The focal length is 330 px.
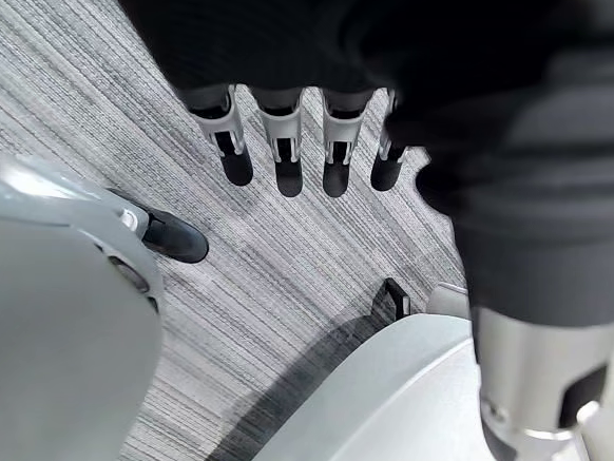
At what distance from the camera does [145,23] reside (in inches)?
2.78

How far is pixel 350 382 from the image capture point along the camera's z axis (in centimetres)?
50.5

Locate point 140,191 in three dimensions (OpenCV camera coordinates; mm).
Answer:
(-267, -62, 542)

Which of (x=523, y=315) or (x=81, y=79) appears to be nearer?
(x=523, y=315)

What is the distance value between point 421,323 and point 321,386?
0.649ft

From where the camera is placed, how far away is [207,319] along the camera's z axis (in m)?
0.586

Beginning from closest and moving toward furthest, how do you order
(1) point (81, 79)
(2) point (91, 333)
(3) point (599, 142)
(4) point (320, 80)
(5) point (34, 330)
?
(3) point (599, 142)
(4) point (320, 80)
(5) point (34, 330)
(2) point (91, 333)
(1) point (81, 79)

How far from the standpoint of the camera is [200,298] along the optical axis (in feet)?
1.903

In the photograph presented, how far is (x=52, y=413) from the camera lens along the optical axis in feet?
0.482

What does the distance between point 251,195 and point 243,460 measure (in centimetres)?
51.3

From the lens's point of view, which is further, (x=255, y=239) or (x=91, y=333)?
(x=255, y=239)

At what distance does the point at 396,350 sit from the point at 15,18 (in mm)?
737

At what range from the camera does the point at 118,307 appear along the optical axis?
19.7 centimetres

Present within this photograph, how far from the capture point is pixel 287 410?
64.0cm

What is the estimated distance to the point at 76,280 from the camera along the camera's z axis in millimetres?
174

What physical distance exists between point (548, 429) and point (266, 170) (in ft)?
1.819

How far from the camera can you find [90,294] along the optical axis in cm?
17.9

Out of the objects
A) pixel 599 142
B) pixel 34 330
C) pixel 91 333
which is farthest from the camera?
pixel 91 333

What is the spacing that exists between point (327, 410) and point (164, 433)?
321 millimetres

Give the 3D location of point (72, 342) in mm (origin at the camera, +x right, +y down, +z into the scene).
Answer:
(-115, 55, 162)

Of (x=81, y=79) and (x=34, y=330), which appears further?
(x=81, y=79)

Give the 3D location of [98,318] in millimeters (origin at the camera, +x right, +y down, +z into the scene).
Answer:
(-114, 48, 181)

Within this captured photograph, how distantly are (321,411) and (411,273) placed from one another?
33.5 centimetres
